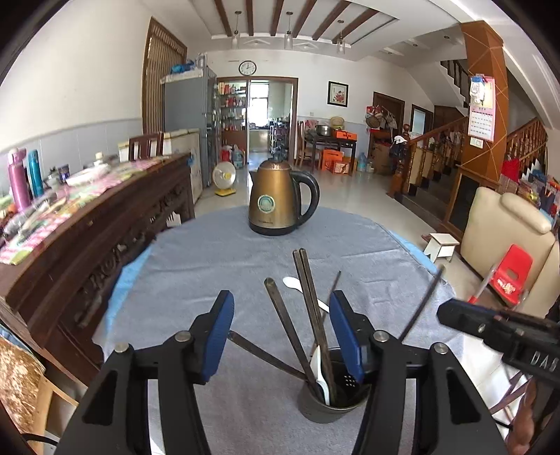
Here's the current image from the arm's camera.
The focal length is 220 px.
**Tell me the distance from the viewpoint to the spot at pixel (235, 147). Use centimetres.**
around 413.3 cm

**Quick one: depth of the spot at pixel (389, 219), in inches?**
around 91.9 in

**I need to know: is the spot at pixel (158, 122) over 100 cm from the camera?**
yes

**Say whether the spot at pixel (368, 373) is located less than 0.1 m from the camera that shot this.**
yes

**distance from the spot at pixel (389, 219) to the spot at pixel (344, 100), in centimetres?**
around 337.7 cm

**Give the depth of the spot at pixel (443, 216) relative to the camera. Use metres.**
around 2.073 m

